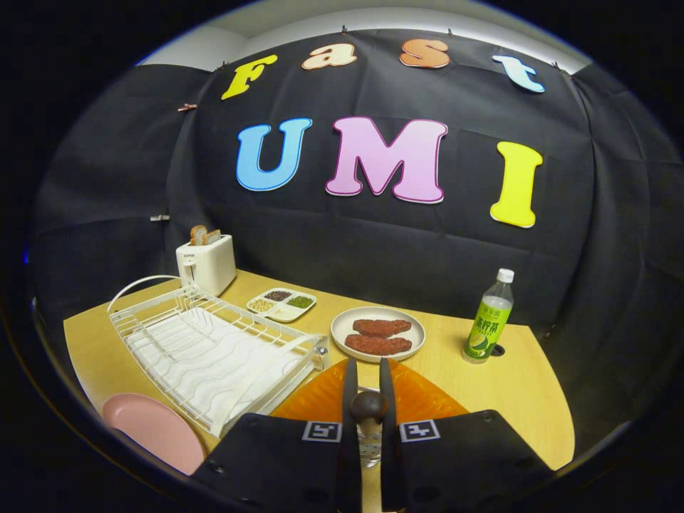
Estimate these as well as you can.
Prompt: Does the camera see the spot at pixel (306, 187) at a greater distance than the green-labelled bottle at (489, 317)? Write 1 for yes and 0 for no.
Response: 1

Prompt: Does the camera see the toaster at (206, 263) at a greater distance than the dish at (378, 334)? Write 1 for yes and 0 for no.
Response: 1

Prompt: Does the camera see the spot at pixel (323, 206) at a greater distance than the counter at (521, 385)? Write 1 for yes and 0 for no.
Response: 1

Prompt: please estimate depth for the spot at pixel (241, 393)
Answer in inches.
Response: ~10.9in.

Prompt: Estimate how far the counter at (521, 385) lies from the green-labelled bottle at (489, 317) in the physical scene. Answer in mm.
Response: ~178mm.

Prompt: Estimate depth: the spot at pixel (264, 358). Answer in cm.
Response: ~37.5cm.

